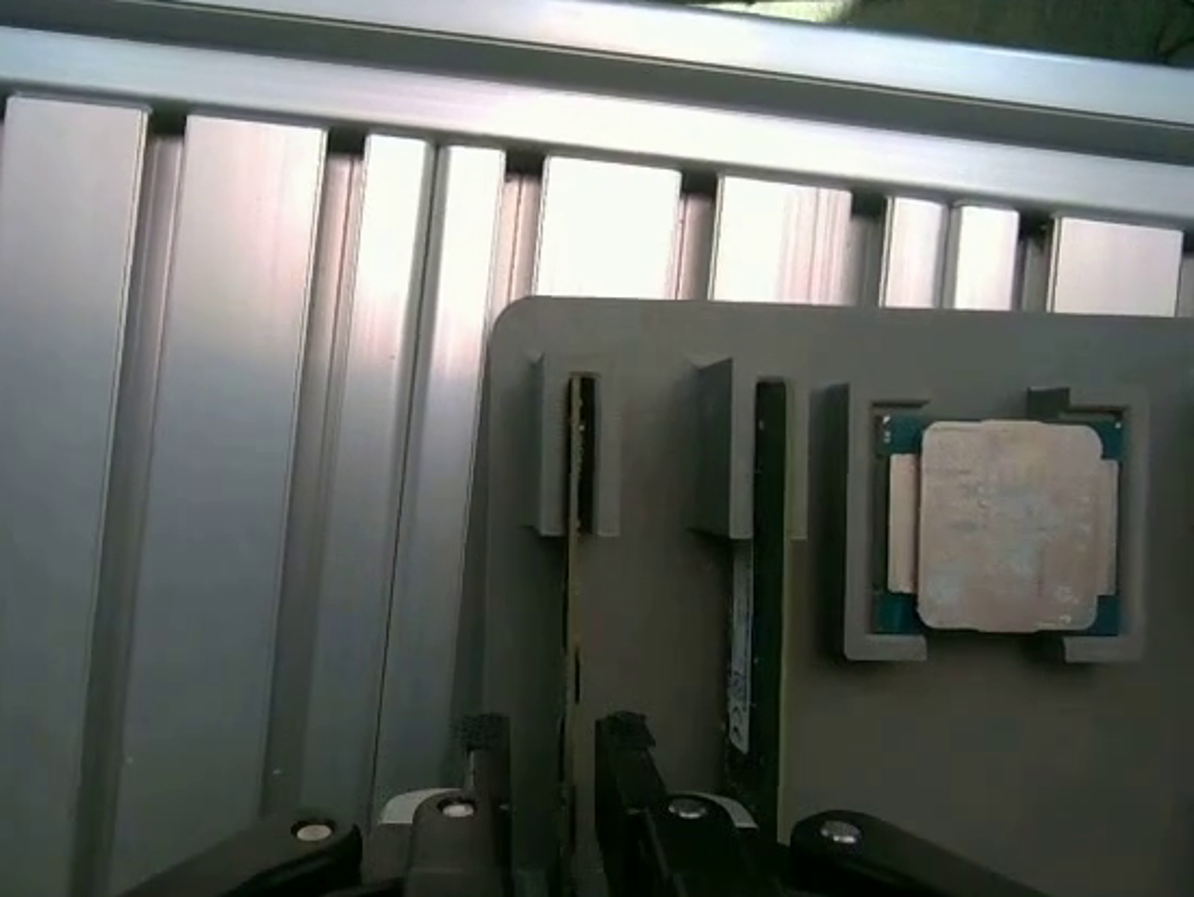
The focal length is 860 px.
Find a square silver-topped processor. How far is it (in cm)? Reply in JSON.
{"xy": [1017, 494], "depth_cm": 17.3}
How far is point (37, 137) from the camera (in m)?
0.186
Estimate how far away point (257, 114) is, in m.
0.189
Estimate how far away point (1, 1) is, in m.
0.186
